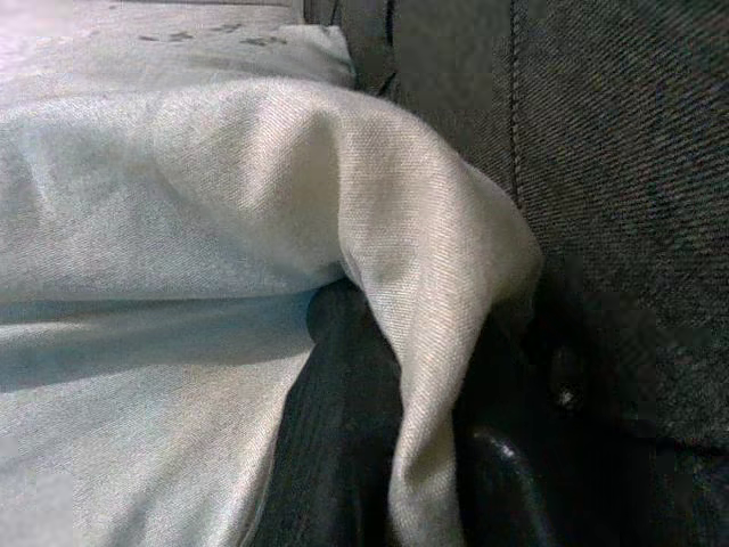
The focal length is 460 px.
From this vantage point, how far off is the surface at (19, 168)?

8.4 centimetres

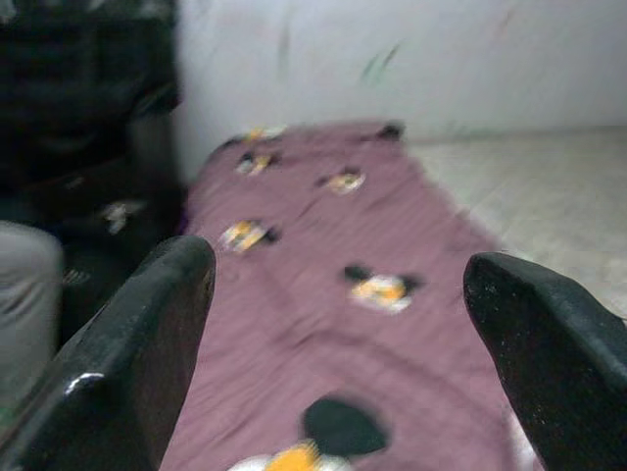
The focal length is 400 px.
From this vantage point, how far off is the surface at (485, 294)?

9.2 centimetres

